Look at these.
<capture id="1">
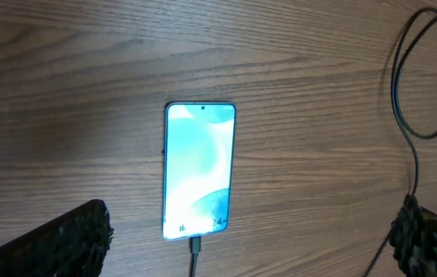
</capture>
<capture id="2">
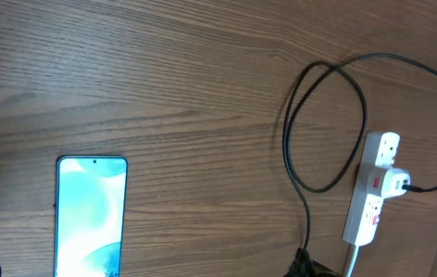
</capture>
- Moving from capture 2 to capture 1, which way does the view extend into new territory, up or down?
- Down.
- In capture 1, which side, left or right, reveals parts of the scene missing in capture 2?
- Left.
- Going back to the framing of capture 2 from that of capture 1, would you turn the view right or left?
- Right.
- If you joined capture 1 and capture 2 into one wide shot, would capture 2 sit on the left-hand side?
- No.
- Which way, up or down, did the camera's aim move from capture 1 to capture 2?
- Up.
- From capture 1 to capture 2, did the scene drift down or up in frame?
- Down.
